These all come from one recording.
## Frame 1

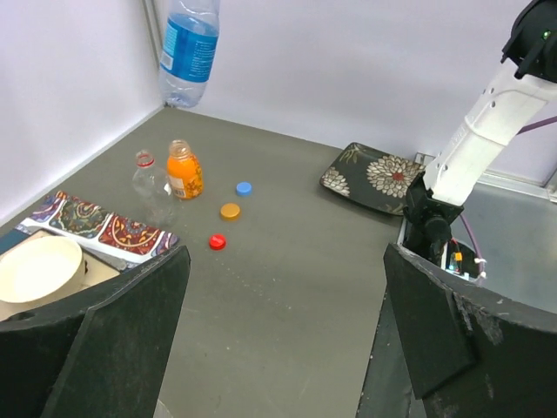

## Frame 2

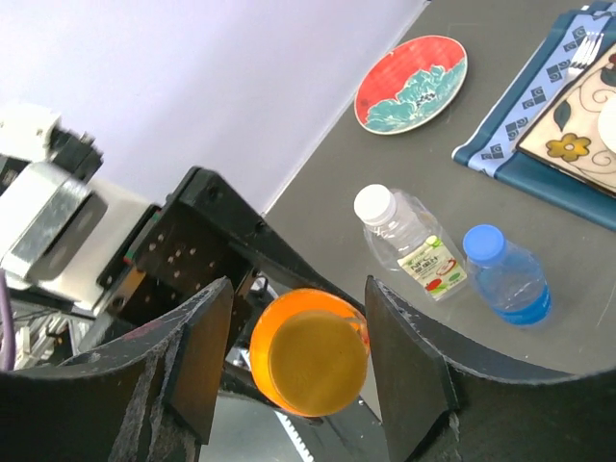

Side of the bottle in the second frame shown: right.
